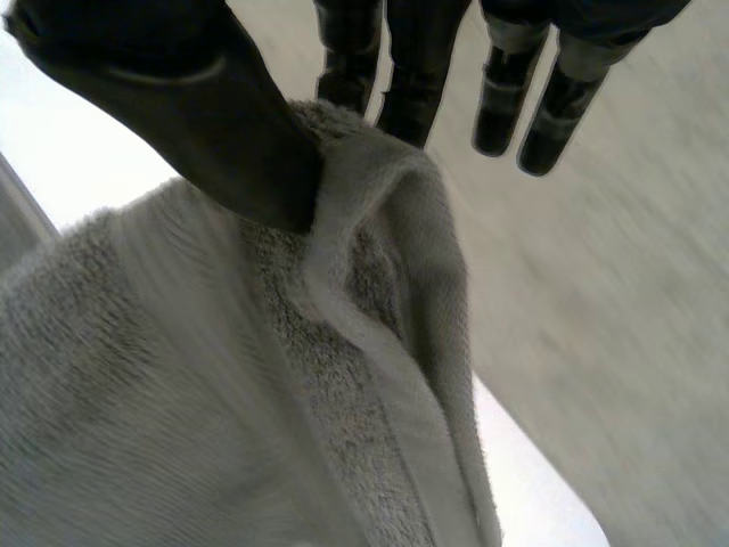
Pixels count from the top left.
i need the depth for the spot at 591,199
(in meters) Around 0.537 m.
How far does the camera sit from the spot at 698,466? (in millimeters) It's about 513 mm away.
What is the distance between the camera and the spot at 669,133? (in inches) It's roughly 19.4 in from the lens.
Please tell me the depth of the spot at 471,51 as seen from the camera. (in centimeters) 58.3 cm from the camera.
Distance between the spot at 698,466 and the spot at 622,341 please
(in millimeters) Straight line: 161 mm.
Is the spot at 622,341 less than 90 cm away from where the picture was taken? Yes
